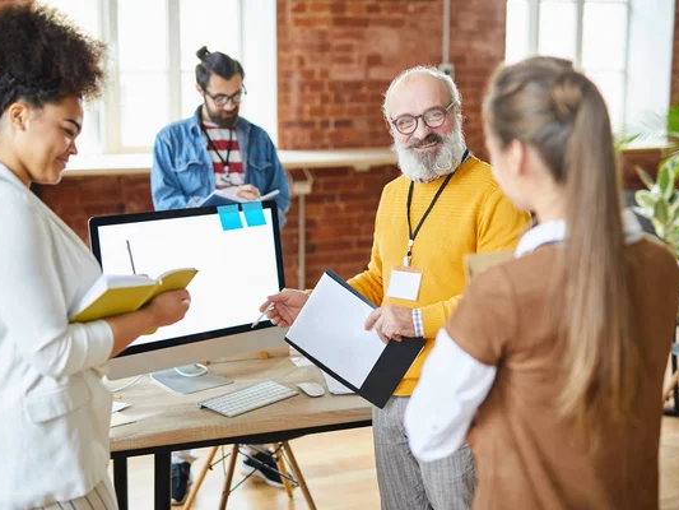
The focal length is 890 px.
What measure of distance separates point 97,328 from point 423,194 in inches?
37.4

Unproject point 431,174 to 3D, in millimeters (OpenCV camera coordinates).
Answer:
(222, -196, 2163)

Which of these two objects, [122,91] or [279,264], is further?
[122,91]

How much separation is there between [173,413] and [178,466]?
1333 millimetres

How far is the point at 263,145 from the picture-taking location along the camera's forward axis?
397 cm

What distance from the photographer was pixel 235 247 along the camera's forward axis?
2.41 metres

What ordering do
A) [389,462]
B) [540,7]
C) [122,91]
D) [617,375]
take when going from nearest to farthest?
1. [617,375]
2. [389,462]
3. [122,91]
4. [540,7]

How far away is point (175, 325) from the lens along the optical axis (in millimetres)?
2303

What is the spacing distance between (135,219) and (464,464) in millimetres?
1008

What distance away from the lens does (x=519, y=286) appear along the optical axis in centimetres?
119

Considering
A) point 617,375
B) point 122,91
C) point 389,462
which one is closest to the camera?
point 617,375

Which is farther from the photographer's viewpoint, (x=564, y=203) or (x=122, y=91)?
(x=122, y=91)

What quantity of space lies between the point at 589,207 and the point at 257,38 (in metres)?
4.42

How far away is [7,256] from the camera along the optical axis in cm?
142

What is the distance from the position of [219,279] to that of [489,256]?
1.15 metres

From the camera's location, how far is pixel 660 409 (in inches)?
52.6

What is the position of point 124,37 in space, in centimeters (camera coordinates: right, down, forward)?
(-123, -125, 509)

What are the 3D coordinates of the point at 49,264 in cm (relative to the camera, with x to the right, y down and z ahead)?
(-48, 2, 147)

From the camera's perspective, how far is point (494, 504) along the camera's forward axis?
1.31 metres

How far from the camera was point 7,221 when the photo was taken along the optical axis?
1427 millimetres

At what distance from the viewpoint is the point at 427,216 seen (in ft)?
7.05

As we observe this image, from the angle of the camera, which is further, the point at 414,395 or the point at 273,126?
the point at 273,126

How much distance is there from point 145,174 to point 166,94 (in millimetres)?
613
